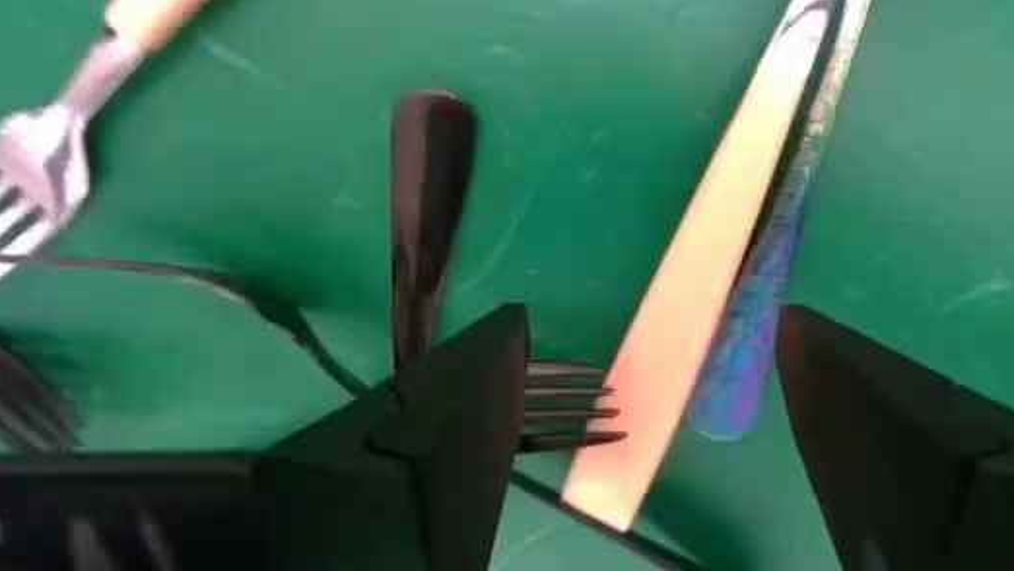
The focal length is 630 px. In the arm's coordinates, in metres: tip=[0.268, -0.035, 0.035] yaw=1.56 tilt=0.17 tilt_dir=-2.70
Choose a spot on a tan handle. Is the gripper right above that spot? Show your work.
Tan handle: pixel (667, 344)
Spot straight below the gripper: (644, 266)
Error right in the picture ≈ 0.005 m
Error up in the picture ≈ -0.016 m
Picture right, in the arm's axes = (cos(yaw), sin(yaw)) = (cos(1.56), sin(1.56)) = (0.011, 1.000)
Picture up, in the arm's axes = (-sin(yaw), cos(yaw)) = (-1.000, 0.011)
Move = error right × picture right + error up × picture up = 0.005 × (0.011, 1.000) + (-0.016) × (-1.000, 0.011) = (0.016, 0.005) m
Goal = tip + move = (0.268, -0.035) + (0.016, 0.005) = (0.284, -0.030) m
Length of the move = √(0.016² + 0.005²) = 0.017 m
Lined up (within 0.02 m)? 0.017 < 0.02, so yes
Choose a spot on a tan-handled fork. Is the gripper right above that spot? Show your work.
Tan-handled fork: pixel (28, 175)
Spot straight below the gripper: (644, 266)
Error right in the picture ≈ -0.151 m
Error up in the picture ≈ 0.019 m
Picture right, in the arm's axes = (cos(yaw), sin(yaw)) = (cos(1.56), sin(1.56)) = (0.011, 1.000)
Picture up, in the arm's axes = (-sin(yaw), cos(yaw)) = (-1.000, 0.011)
Move = error right × picture right + error up × picture up = -0.151 × (0.011, 1.000) + 0.019 × (-1.000, 0.011) = (-0.021, -0.151) m
Goal = tip + move = (0.268, -0.035) + (-0.021, -0.151) = (0.247, -0.186) m
Length of the move = √((-0.021)² + (-0.151)²) = 0.152 m
Lined up (within 0.02 m)? 0.152 ≥ 0.02, so no
